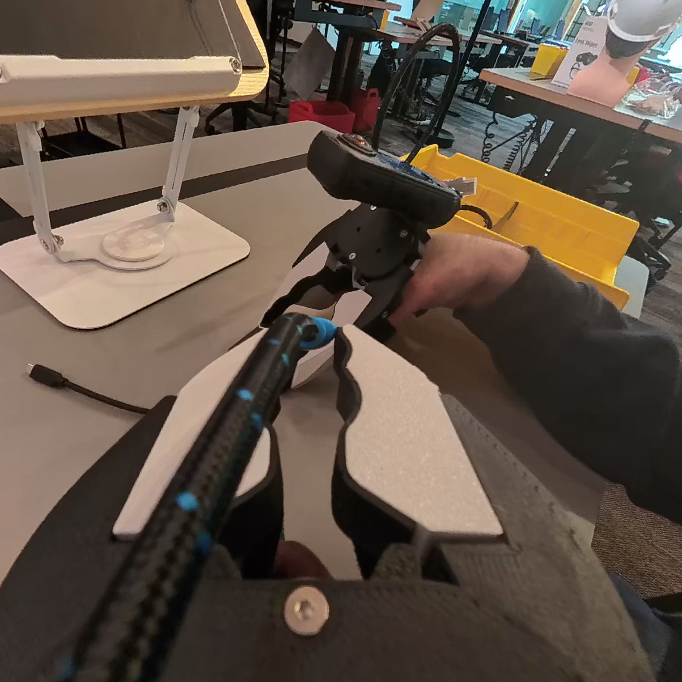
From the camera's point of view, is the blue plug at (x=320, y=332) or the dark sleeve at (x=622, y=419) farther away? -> The dark sleeve.
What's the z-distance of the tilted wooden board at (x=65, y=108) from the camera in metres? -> About 0.236 m.
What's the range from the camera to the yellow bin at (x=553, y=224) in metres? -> About 0.524 m.
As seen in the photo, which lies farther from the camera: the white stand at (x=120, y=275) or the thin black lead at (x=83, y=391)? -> The white stand.
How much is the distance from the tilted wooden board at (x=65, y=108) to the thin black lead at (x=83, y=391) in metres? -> About 0.196 m.
